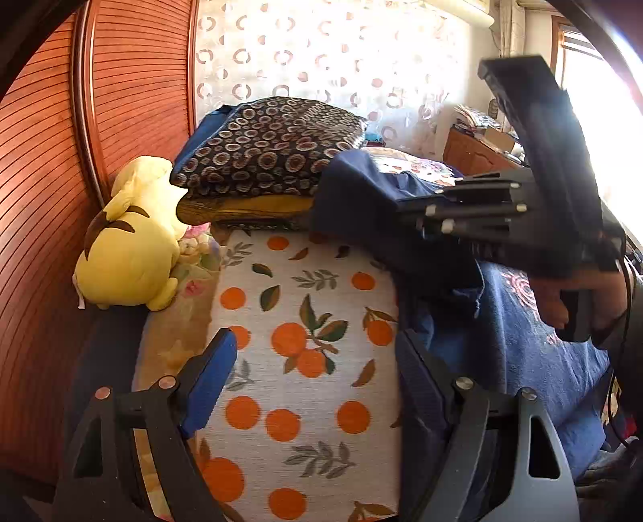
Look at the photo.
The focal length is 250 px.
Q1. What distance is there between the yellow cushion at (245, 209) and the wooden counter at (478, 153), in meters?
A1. Estimated: 2.166 m.

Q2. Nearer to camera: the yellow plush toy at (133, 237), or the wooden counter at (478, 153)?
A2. The yellow plush toy is the nearer one.

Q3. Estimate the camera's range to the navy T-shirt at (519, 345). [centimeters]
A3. Roughly 16.3 cm.

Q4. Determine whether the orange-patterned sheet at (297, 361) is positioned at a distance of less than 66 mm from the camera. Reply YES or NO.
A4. NO.

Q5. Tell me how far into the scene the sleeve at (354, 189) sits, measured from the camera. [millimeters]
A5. 171 mm, roughly.

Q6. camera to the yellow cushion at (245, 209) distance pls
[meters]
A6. I'd say 0.210 m.

